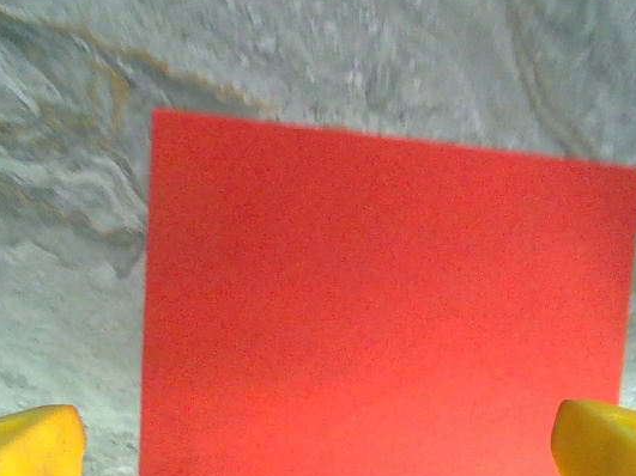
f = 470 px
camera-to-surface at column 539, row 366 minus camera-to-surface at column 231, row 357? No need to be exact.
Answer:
By about 4 centimetres.
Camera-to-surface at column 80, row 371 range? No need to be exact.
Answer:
Estimated at 14 centimetres.
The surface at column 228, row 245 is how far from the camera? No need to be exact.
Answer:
I'd say 15 centimetres.
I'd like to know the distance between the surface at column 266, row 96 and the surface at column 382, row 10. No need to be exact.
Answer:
Approximately 5 centimetres.
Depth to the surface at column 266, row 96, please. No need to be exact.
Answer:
The surface at column 266, row 96 sits about 15 centimetres away.
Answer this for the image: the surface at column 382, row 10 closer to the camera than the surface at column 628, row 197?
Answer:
Yes.
